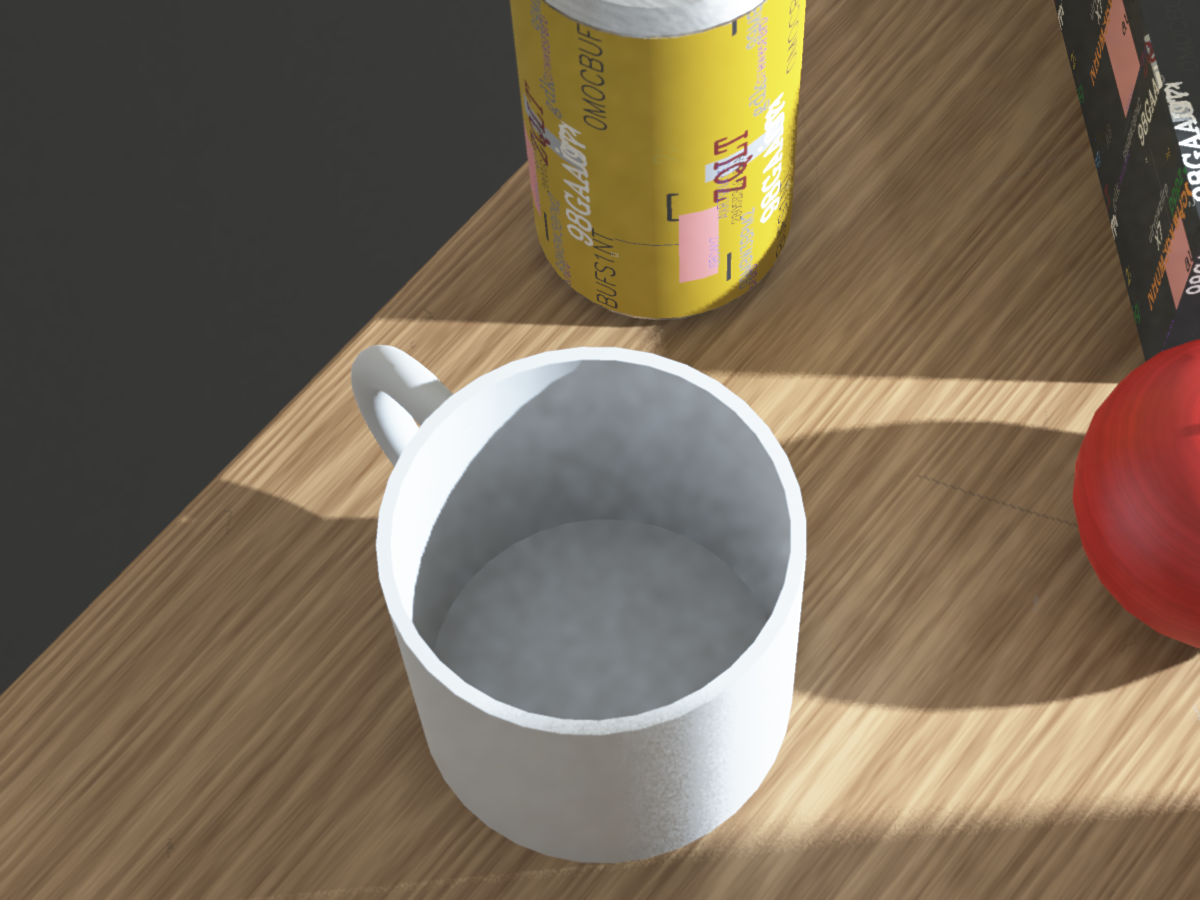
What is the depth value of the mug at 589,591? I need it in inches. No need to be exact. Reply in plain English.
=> Looks like 21 inches.
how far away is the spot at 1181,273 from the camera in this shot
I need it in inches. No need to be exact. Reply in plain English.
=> The depth is 21 inches.
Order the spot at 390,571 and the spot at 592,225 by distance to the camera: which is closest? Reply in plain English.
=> I'd say the spot at 390,571.
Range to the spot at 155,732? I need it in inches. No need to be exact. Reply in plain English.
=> About 21 inches.
